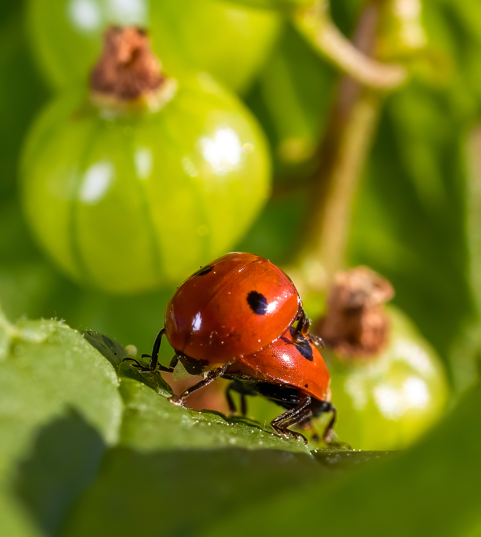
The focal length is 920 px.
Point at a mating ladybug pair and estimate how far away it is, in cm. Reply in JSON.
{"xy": [247, 339], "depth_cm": 3.4}
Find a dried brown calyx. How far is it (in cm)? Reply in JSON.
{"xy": [356, 313], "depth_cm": 4.5}
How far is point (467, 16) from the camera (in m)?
0.066
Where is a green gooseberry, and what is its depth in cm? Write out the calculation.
Pixel: (143, 183)
Endpoints: (25, 213), (265, 149)
Apparent span = sqrt((265 - 25)**2 + (213 - 149)**2) = 248 px
Physical span ~ 1.2 cm
Distance = focal length * physical span / apparent span = 920 * 1.2 / 248 = 4.5 cm
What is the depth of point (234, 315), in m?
0.035
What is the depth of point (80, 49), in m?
0.051
